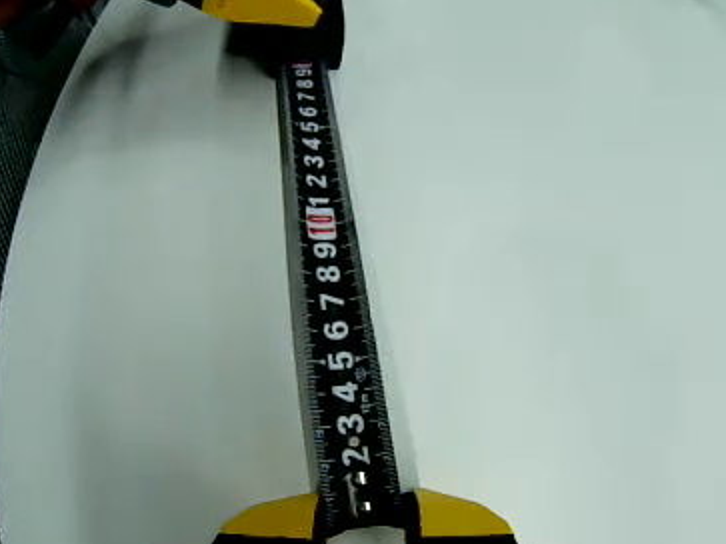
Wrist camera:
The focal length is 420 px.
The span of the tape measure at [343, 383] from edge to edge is 0.9 inches.
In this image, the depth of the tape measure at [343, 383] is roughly 4.7 inches.
